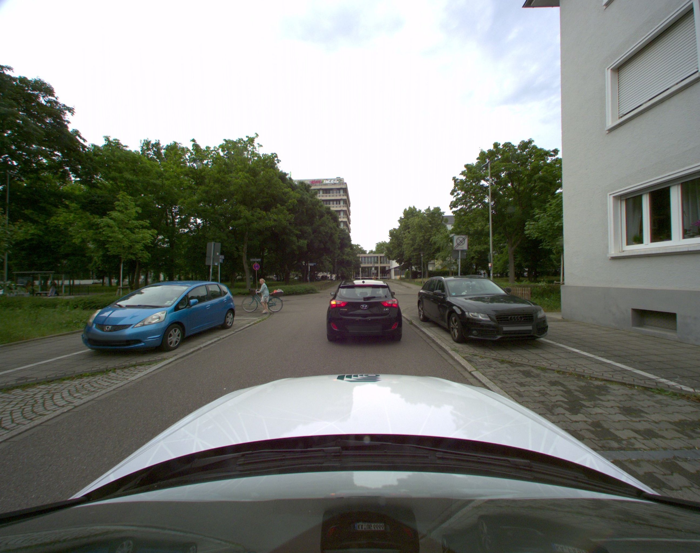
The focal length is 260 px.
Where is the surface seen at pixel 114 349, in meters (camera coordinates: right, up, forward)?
(-4.81, -1.47, 5.23)

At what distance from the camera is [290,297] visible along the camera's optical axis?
2104cm

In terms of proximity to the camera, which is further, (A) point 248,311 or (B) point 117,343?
(A) point 248,311

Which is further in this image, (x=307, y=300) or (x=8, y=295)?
(x=307, y=300)

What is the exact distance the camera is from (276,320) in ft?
32.2

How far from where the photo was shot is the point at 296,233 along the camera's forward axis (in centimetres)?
2811

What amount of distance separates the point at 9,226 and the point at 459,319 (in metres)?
12.0

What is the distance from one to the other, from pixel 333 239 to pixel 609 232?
25.1 metres

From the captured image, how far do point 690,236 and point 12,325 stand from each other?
51.1 ft

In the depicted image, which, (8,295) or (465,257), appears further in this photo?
(465,257)

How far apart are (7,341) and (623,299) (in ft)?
47.1

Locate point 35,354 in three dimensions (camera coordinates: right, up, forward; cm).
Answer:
(-668, -164, 548)

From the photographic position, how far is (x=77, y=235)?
2754 centimetres

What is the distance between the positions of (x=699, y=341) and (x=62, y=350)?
41.6ft

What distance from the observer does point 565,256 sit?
7844 millimetres

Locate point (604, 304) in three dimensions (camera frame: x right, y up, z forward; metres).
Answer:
(6.28, -0.73, 6.58)

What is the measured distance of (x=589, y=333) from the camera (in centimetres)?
591

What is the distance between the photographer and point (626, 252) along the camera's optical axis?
19.8ft

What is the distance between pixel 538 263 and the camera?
30.2m

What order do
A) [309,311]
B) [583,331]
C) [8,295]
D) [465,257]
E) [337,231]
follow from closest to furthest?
1. [583,331]
2. [8,295]
3. [309,311]
4. [337,231]
5. [465,257]

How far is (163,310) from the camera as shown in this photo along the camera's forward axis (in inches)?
227

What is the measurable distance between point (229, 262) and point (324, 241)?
41.2 feet

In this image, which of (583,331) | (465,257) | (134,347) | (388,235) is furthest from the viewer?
(388,235)
